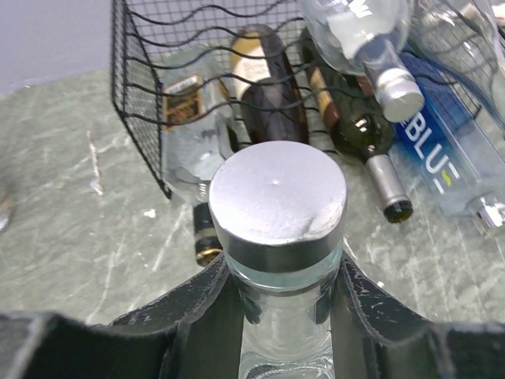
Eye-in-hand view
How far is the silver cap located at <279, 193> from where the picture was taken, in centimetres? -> 8.7cm
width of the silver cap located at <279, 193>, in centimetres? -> 3.1cm
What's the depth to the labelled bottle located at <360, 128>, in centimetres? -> 39.7cm
